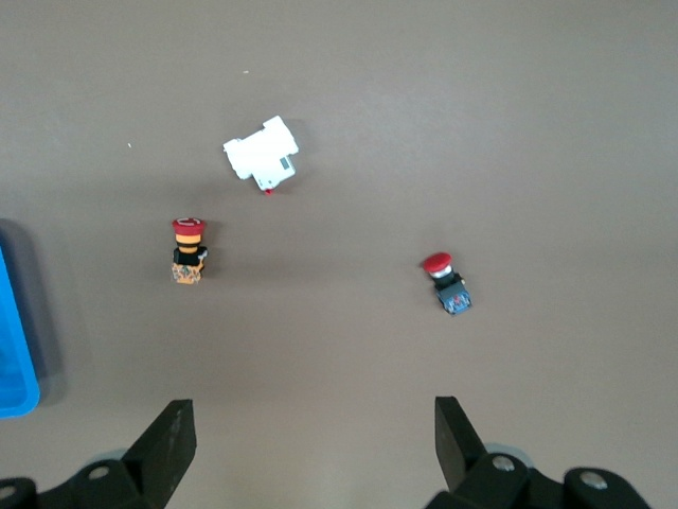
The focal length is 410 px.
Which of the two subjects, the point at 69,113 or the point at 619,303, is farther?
the point at 619,303

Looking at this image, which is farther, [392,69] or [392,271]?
[392,271]

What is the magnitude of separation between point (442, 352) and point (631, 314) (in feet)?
0.911

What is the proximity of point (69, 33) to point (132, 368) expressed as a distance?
42.3 centimetres

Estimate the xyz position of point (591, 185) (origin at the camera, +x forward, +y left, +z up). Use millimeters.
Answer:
(533, -328, 93)

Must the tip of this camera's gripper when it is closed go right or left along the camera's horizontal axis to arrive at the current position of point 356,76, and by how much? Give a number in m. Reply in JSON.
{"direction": "right", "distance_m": 0.029}

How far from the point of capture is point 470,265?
0.552 meters

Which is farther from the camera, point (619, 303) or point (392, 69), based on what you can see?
point (619, 303)

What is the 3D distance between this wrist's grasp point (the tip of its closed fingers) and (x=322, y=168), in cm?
38.9

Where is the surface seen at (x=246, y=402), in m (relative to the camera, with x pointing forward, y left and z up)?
(0.587, 0.136, -0.210)

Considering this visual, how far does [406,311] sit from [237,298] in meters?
0.229

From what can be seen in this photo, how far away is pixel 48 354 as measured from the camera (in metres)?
0.555

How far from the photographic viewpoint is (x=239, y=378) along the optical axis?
57.7cm

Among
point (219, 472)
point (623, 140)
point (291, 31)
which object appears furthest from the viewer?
point (219, 472)

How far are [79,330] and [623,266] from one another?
0.749m

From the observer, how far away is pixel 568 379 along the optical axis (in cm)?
60.2

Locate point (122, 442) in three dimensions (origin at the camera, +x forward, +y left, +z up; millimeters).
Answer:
(594, 320, -273)

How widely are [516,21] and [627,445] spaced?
642 mm

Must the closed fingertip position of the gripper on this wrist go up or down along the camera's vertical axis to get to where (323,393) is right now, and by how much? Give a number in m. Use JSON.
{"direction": "down", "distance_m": 0.138}

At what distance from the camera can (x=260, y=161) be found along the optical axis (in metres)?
0.475

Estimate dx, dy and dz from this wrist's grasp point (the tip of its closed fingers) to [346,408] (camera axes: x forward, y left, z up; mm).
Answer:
(433, -19, -163)

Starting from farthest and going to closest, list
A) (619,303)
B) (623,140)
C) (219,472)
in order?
(219,472) → (619,303) → (623,140)

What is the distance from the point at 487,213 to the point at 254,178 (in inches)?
11.96

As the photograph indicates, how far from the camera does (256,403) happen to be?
0.588m

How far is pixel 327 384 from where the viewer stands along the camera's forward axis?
58.6 centimetres

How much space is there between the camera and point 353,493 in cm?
63.5

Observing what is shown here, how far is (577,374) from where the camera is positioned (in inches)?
23.67
